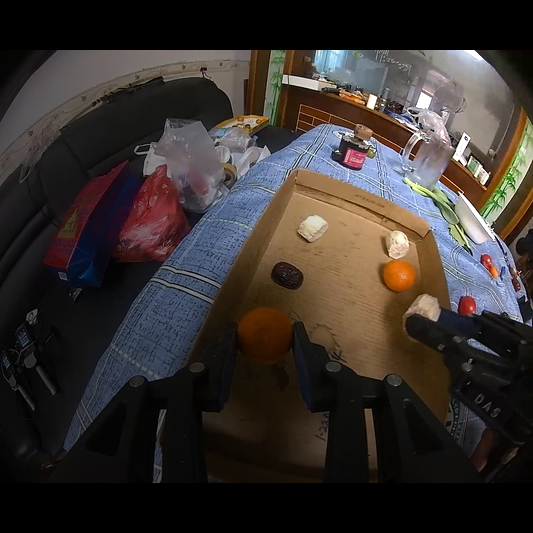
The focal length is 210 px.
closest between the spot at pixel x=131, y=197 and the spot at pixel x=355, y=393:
The spot at pixel x=355, y=393.
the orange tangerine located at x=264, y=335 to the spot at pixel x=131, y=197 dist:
57.2 centimeters.
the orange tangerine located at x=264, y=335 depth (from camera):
10.3 centimeters.
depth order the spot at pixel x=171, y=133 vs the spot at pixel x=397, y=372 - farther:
The spot at pixel x=171, y=133.
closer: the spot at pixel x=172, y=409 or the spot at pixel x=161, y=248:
The spot at pixel x=172, y=409.
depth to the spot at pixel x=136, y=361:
11.9 centimeters.
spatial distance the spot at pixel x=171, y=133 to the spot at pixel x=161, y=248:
33.6 centimeters.
